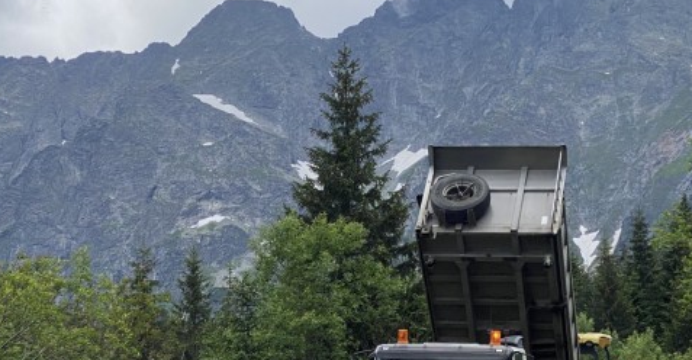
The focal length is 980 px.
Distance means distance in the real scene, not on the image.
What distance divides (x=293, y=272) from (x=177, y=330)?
3090 centimetres

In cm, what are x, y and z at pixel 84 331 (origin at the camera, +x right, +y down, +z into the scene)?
(-622, 362, 2357)

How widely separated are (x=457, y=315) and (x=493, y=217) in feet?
6.39

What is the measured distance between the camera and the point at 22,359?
22511 mm

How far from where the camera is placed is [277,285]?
1164 inches

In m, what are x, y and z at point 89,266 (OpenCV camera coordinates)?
(-6.82, 2.30, 26.31)

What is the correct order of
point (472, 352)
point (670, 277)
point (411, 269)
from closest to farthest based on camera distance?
point (472, 352), point (411, 269), point (670, 277)

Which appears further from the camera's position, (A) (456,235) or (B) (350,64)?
(B) (350,64)

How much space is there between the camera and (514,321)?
1621 centimetres

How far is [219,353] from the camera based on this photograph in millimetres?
26416

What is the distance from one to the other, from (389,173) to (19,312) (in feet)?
50.4

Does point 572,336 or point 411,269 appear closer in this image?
point 572,336

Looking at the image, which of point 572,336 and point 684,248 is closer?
point 572,336

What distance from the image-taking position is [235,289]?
2714 centimetres

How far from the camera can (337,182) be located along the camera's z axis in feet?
111

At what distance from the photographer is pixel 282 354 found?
88.0 feet

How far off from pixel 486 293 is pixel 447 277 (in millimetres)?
711

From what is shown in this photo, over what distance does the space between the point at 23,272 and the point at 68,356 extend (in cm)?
303

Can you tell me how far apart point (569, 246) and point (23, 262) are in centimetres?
1671

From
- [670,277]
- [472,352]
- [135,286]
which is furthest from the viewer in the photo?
[670,277]

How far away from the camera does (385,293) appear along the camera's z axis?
100ft

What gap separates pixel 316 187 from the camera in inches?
1361

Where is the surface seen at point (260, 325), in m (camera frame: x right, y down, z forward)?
(-2.32, 3.95, 26.67)
